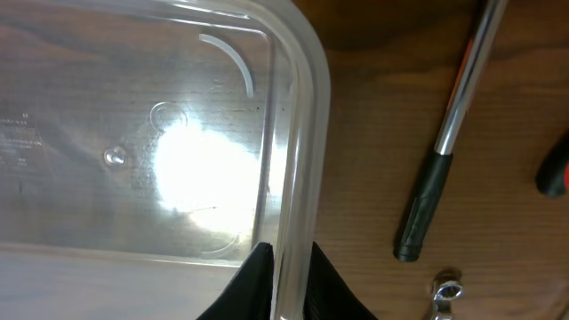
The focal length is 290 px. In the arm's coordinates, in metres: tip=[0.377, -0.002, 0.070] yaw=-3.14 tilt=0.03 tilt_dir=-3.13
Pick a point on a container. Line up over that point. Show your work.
Container: pixel (164, 93)
Where the gripper would land: (277, 160)
Offset right in the image ≈ -0.060 m
Offset up in the image ≈ 0.039 m
Image right, in the arm's axes = (cos(yaw), sin(yaw)) = (cos(-3.14), sin(-3.14)) = (-1.000, -0.002)
Image up, in the arm's axes = (-sin(yaw), cos(yaw)) = (0.002, -1.000)
Move = offset right · image right + offset up · image up = -0.060 · (-1.000, -0.002) + 0.039 · (0.002, -1.000) = (0.060, -0.039) m
Goal = tip + move = (0.377, -0.002) + (0.060, -0.039) = (0.437, -0.041) m
Length of the move = √(0.060² + (-0.039)²) = 0.072 m
Lined up before the move (within 0.02 m)? 0.072 ≥ 0.02, so no
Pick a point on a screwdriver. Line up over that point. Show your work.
Screwdriver: pixel (429, 186)
Where the gripper would land: (277, 160)
Offset right in the image ≈ 0.088 m
Offset up in the image ≈ -0.012 m
Image right, in the arm's axes = (cos(yaw), sin(yaw)) = (cos(-3.14), sin(-3.14)) = (-1.000, -0.002)
Image up, in the arm's axes = (-sin(yaw), cos(yaw)) = (0.002, -1.000)
Move = offset right · image right + offset up · image up = 0.088 · (-1.000, -0.002) + (-0.012) · (0.002, -1.000) = (-0.088, 0.012) m
Goal = tip + move = (0.377, -0.002) + (-0.088, 0.012) = (0.289, 0.010) m
Length of the move = √((-0.088)² + 0.012²) = 0.089 m
Lined up before the move (within 0.02 m)? 0.089 ≥ 0.02, so no
